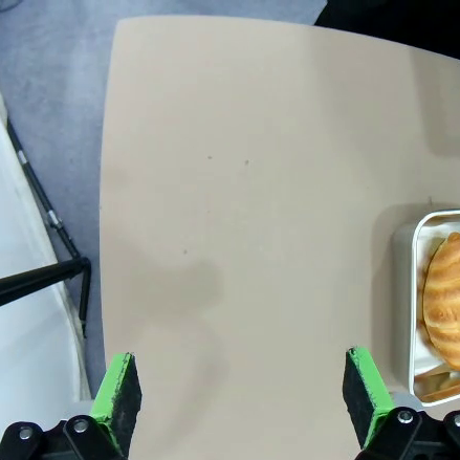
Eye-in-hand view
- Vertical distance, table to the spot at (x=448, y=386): 0.024 metres
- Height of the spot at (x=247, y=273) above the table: 0.000 metres
